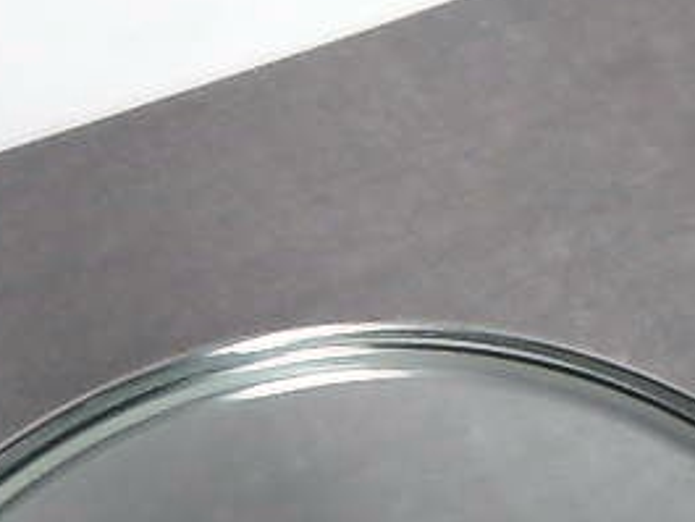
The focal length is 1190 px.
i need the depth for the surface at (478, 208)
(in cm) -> 53.8
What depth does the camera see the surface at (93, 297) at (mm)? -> 510
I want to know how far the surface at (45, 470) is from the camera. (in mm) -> 162
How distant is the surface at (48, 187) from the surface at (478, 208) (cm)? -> 19.4
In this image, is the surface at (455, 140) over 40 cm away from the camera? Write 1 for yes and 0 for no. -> 1
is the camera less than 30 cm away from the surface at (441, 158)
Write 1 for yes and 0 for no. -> 0
